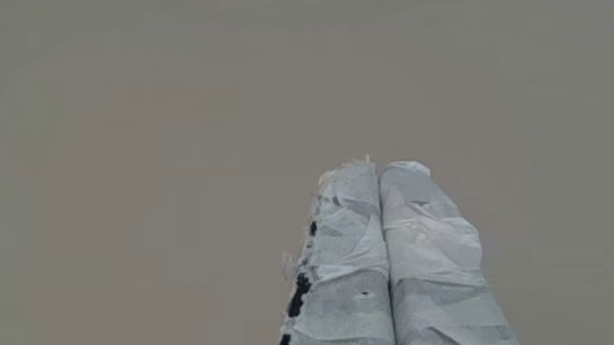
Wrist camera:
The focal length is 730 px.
range to the spot at (222, 308): 241 mm.
the spot at (283, 202) camera distance: 267 mm.
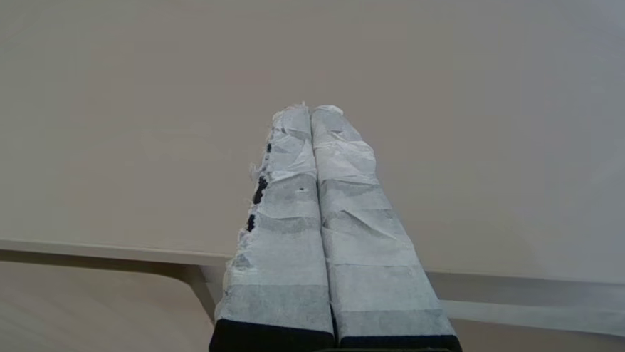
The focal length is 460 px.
range to the spot at (185, 48): 296 mm.
the spot at (42, 145) camera distance: 252 mm.
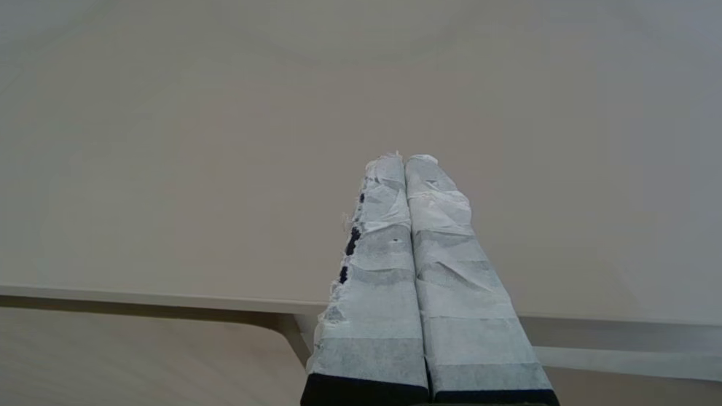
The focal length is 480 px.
range to the spot at (391, 130): 286 mm.
the spot at (581, 315) camera distance: 220 mm.
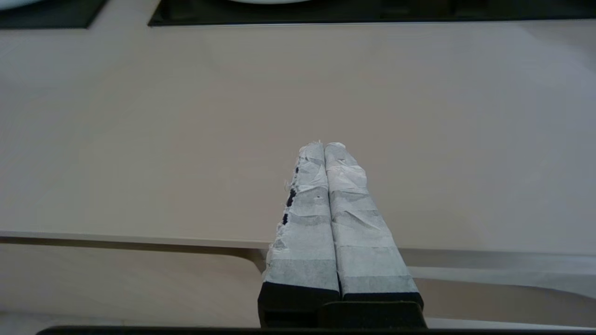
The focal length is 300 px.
range to the spot at (35, 50): 386 mm.
the spot at (112, 22) camera distance: 413 mm.
